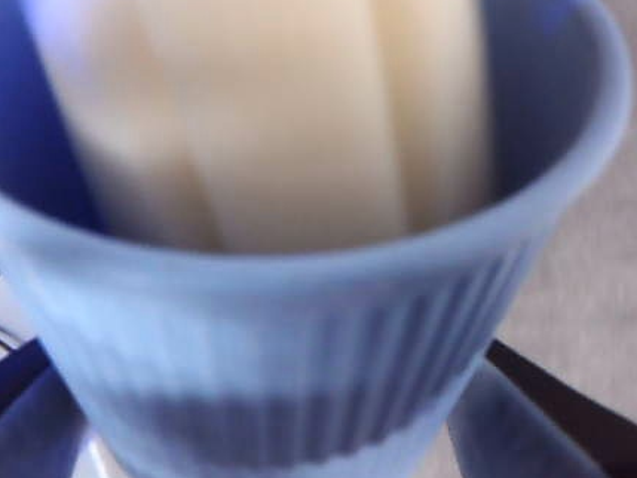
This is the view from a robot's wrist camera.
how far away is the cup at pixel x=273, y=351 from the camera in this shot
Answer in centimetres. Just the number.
6.5
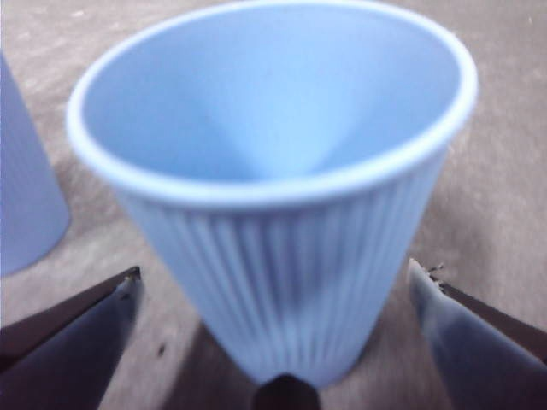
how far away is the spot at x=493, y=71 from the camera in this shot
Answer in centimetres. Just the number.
28.7
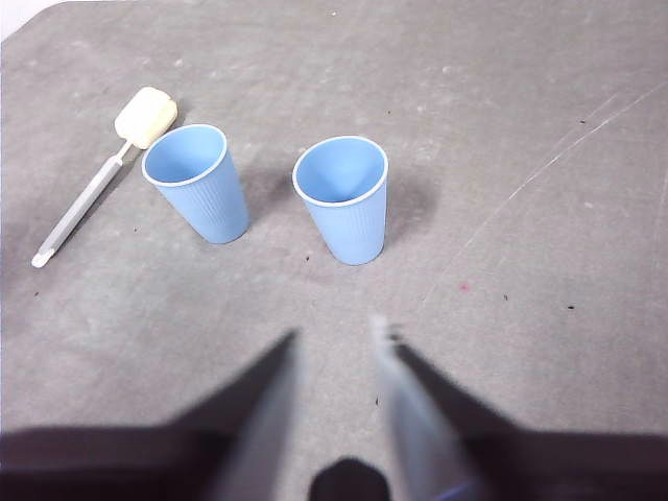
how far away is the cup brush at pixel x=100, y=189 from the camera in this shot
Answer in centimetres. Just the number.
57.9
